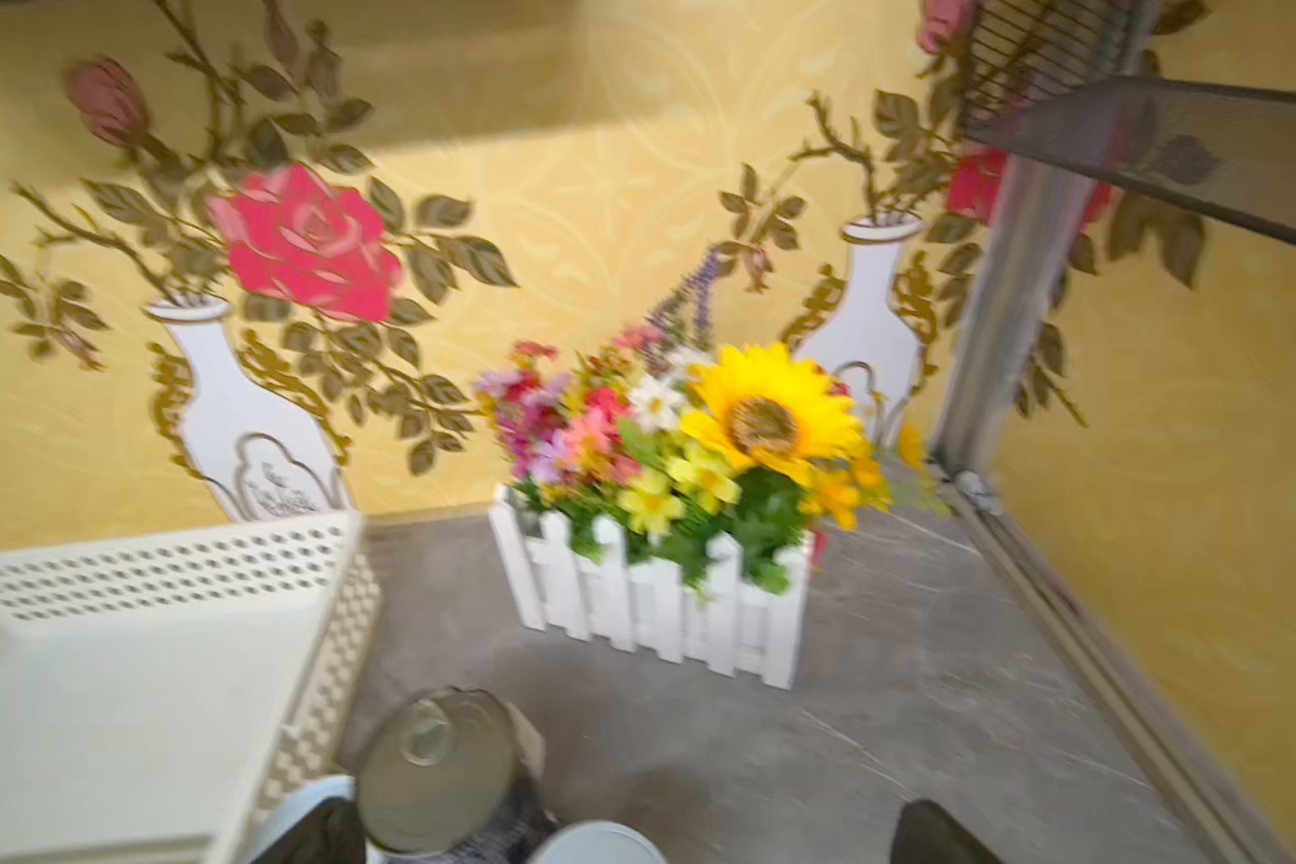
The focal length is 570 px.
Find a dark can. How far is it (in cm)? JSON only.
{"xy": [457, 819], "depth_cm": 23.2}
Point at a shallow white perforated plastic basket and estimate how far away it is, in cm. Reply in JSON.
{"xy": [64, 718], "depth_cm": 40.7}
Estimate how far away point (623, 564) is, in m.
0.358
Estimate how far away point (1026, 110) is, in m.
0.387
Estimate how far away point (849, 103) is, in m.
0.410
